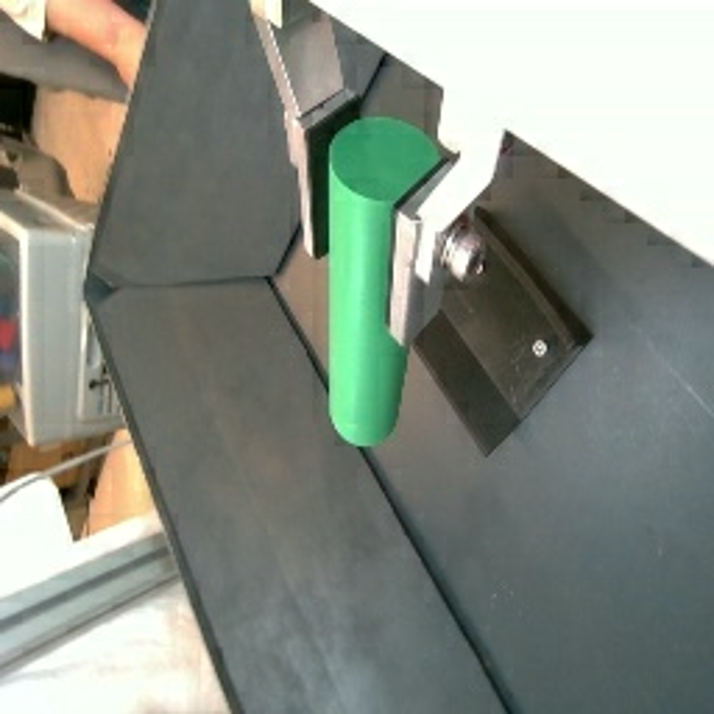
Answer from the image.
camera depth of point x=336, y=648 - 411 mm
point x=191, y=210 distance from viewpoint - 516 mm
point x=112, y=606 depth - 453 mm
